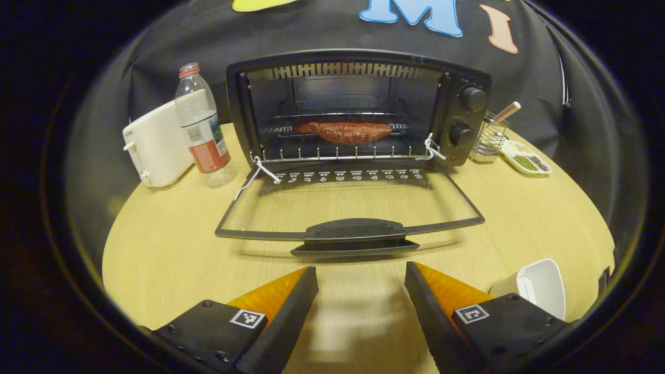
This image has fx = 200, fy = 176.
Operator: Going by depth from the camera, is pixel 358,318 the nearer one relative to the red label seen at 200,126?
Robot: yes
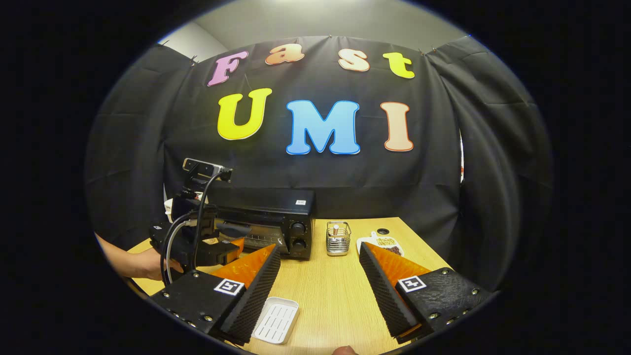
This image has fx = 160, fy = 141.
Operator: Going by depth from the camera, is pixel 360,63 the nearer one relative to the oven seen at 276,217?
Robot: no
